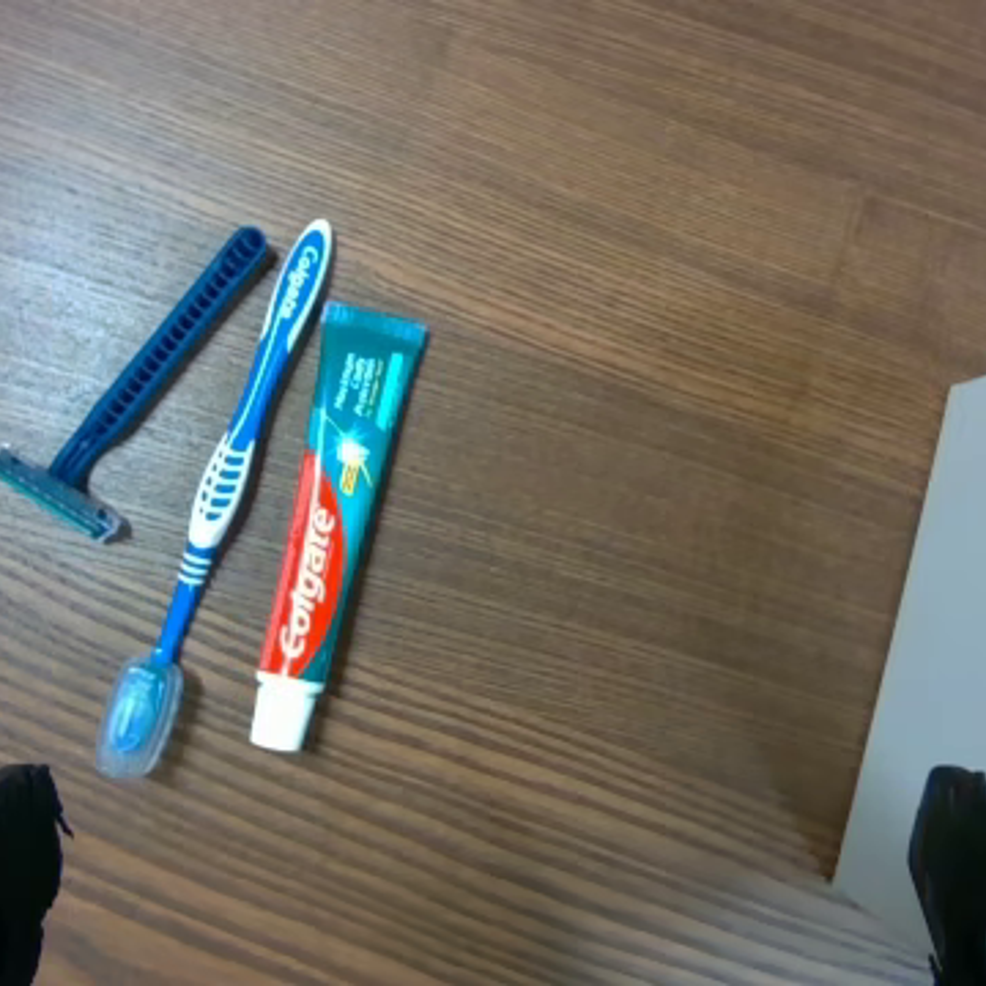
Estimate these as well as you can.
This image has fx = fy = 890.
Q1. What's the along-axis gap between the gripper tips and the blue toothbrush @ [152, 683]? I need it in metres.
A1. 0.148 metres.

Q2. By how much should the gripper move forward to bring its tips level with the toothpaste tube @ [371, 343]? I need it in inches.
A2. 8.5 inches.

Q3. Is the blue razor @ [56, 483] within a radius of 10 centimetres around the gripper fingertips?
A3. No.

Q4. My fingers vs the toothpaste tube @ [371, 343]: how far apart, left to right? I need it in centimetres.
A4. Left by 3.9 centimetres.

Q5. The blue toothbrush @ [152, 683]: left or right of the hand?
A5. Left.

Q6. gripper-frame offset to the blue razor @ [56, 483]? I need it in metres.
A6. Left by 0.136 metres, down by 0.047 metres, forward by 0.180 metres.

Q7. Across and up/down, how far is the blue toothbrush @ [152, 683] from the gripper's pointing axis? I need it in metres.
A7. Left by 0.104 metres, down by 0.100 metres.

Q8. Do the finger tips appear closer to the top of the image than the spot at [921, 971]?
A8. Yes.

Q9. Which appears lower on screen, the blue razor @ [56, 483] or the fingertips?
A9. The fingertips.

